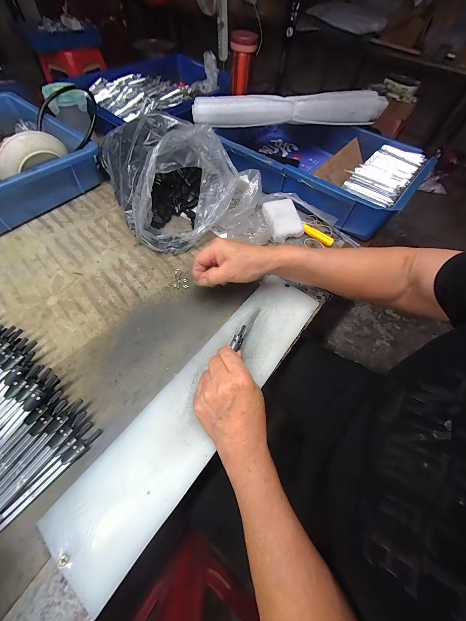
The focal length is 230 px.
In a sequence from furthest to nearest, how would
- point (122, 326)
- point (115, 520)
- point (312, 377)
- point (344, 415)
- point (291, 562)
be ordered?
1. point (312, 377)
2. point (122, 326)
3. point (344, 415)
4. point (115, 520)
5. point (291, 562)

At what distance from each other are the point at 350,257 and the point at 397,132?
1.45 metres

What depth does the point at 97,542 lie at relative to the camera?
209 millimetres

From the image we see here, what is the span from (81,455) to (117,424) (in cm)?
4.2

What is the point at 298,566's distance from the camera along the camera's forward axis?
0.19 m

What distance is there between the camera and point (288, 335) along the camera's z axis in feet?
1.10

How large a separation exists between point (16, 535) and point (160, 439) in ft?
0.48

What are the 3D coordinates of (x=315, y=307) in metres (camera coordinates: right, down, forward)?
(0.128, -0.004, 0.358)

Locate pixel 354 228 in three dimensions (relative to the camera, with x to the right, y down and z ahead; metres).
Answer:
(0.237, -0.160, 0.448)

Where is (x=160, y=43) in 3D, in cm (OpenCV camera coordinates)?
(-54.7, -200.4, 172.7)

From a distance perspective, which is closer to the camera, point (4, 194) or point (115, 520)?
point (115, 520)

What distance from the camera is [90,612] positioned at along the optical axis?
19.0 centimetres

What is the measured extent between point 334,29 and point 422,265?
5.652 feet

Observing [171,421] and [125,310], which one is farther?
[125,310]

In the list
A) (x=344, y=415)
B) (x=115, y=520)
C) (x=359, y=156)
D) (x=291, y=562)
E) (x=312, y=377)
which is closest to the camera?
(x=291, y=562)

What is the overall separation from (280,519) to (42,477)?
0.782 ft

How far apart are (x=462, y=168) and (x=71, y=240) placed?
2.12 metres

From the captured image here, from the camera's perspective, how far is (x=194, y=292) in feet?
1.22

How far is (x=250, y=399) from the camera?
9.25 inches

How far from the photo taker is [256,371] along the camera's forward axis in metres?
0.30

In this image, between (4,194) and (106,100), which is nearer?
(4,194)

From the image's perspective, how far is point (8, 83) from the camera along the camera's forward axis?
4.474 ft

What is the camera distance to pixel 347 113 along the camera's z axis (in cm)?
50.6
